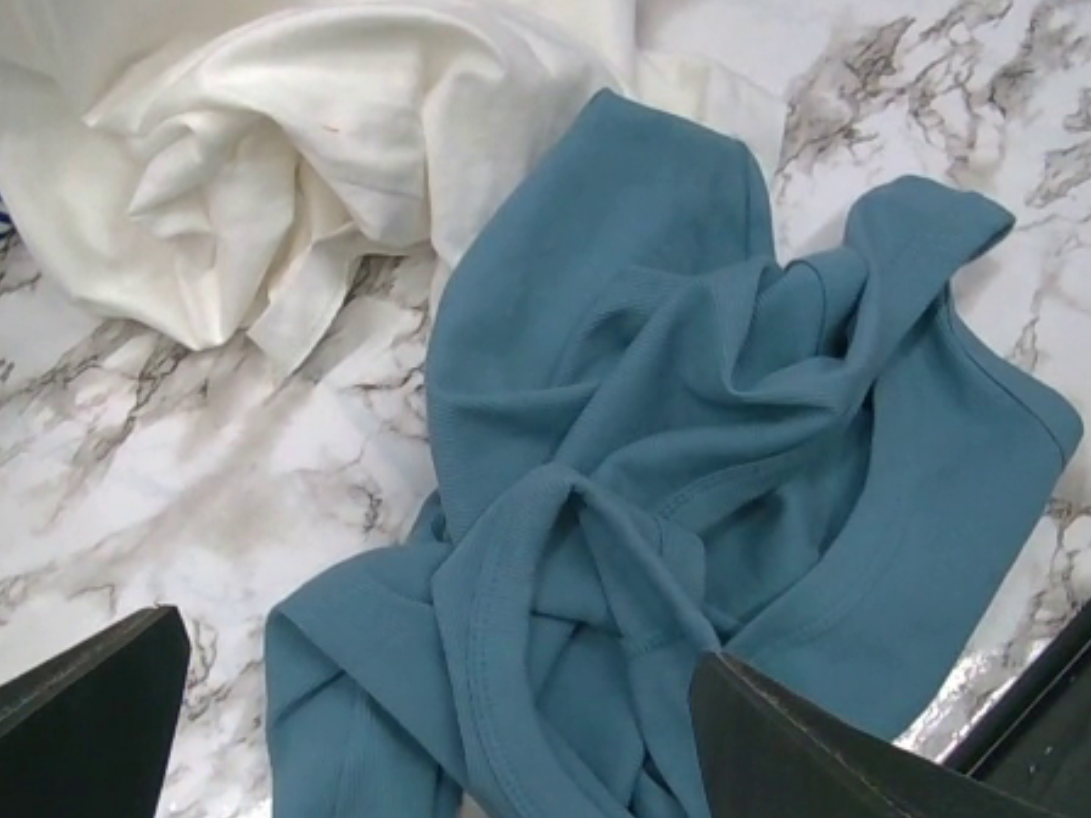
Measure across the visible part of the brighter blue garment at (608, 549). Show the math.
Physical size ≈ 18.3 cm
Opposite edges: (434, 457), (914, 712)
Size in pixels = √((914 - 434)² + (712 - 457)²) = 544 px
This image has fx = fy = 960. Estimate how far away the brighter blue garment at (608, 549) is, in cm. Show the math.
Distance = focal length · physical size / size in pixels = 960 · 18.3 / 544 = 32.3 cm
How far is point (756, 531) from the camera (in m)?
0.326
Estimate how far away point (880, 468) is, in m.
0.333
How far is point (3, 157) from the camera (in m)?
0.358
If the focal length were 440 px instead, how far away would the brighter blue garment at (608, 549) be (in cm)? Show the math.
Distance = focal length · physical size / size in pixels = 440 · 18.3 / 544 = 14.8 cm
